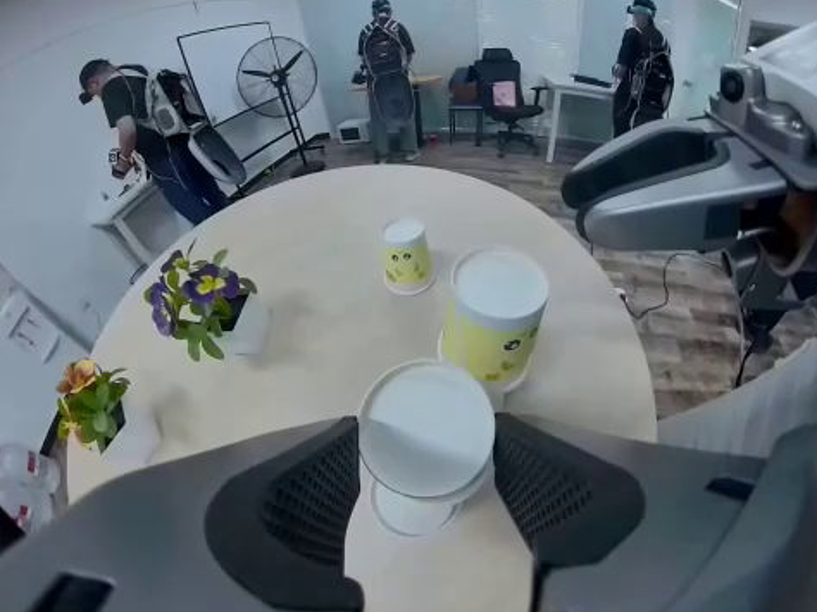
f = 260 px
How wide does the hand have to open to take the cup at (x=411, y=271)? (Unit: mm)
54 millimetres
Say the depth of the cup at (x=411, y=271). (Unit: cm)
31.8 centimetres
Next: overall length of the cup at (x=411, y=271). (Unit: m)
0.096 metres
